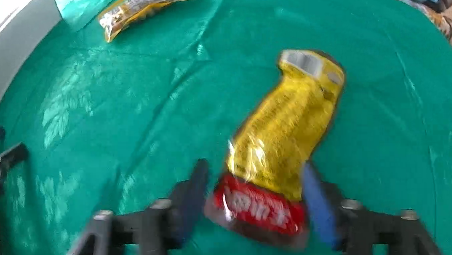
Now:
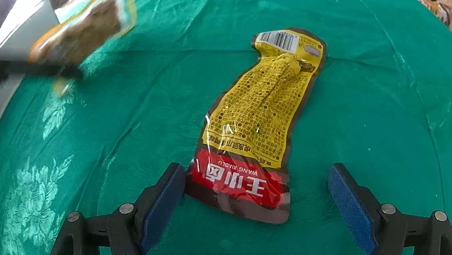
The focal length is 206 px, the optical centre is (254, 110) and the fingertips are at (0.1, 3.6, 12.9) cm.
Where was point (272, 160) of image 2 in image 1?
[295, 192]
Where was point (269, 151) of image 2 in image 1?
[293, 184]
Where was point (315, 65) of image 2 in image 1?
[336, 94]
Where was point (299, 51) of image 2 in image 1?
[323, 77]
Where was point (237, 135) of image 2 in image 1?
[265, 168]
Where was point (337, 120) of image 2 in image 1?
[352, 154]
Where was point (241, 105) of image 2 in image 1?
[268, 135]
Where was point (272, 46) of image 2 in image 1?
[298, 69]
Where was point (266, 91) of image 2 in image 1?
[294, 123]
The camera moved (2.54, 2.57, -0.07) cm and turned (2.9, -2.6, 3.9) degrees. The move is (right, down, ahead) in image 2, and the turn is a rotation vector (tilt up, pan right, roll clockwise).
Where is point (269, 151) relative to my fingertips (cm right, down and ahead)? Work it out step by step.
Match in image 1: (293, 184)
Lens distortion: small
With the camera's turn undone = (293, 184) rotated by (-2.9, 2.6, -3.9) degrees = (309, 194)
Parallax in y = 194 - 151 = 43 px
Pixels from centre = 194 - 110 = 84 px
Depth = (focal length * move down - pixels from centre * move ahead) / parallax = (206 * 2.57 - 84 * (-0.07)) / 43 = (529.42 - (-5.88)) / 43 = 535.3 / 43 = 12.4 cm
Right of the camera = (x - centre x) * depth / focal length = (269 - 254) * 12.4 / 206 = 0.9 cm
Down from the camera = (y - centre y) * depth / focal length = (151 - 110) * 12.4 / 206 = 2.5 cm
From the fingertips = (right, down, depth) - fingertips = (0.9, 2.5, 12.4) - (0.1, 3.6, 12.9) = (0.8, -1.1, -0.5) cm
Is that point where the fingertips would close? maybe
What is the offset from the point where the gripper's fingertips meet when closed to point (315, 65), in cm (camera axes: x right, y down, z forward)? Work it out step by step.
Match in image 1: (336, 94)
Lens distortion: small
With the camera's turn undone = (336, 94) rotated by (-2.9, 2.6, -3.9) degrees = (346, 98)
Parallax in y = 98 - 65 = 33 px
Pixels from centre = 98 - 110 = -12 px
Depth = (focal length * move down - pixels from centre * move ahead) / parallax = (206 * 2.57 - (-12) * (-0.07)) / 33 = (529.42 - 0.84) / 33 = 528.58 / 33 = 16.0 cm
Right of the camera: about 4.9 cm
Down from the camera: about -3.6 cm
From the fingertips = (right, down, depth) - fingertips = (4.9, -3.6, 16.0) - (0.1, 3.6, 12.9) = (4.8, -7.2, 3.1) cm
Is that point where the fingertips would close? no
